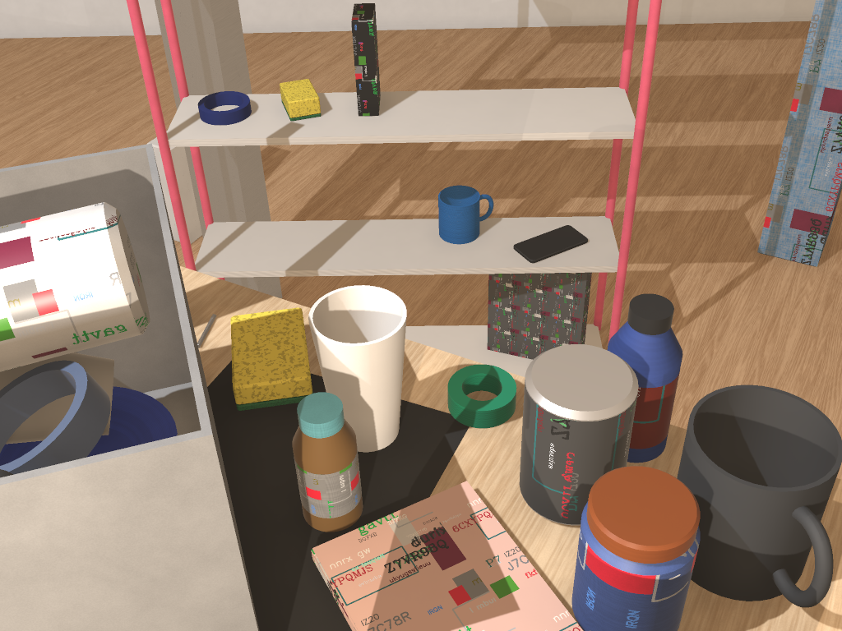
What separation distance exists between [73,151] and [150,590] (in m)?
2.83

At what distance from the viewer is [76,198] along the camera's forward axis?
66.2 centimetres

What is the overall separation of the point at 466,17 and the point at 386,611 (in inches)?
135.18

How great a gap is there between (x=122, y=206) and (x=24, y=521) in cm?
30.2

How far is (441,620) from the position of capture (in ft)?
1.95

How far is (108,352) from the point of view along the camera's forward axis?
29.38 inches

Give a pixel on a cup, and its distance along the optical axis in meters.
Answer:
(363, 364), 0.658 meters

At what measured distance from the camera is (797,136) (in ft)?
7.44

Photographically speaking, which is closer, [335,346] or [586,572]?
[586,572]

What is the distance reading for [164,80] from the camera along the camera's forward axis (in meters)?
3.46

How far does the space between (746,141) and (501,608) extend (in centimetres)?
266.8

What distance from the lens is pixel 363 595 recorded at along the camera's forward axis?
0.61 meters

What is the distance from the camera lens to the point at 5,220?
0.66m

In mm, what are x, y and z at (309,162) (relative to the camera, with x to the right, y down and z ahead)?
(-347, -478, 2950)

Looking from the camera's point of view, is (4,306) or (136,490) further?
(4,306)

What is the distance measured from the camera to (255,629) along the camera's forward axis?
1.737ft

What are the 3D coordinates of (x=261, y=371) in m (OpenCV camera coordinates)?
(-0.128, 0.045, 0.761)

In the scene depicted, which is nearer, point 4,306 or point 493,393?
point 4,306

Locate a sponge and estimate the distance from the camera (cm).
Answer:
(270, 359), 77.2 cm
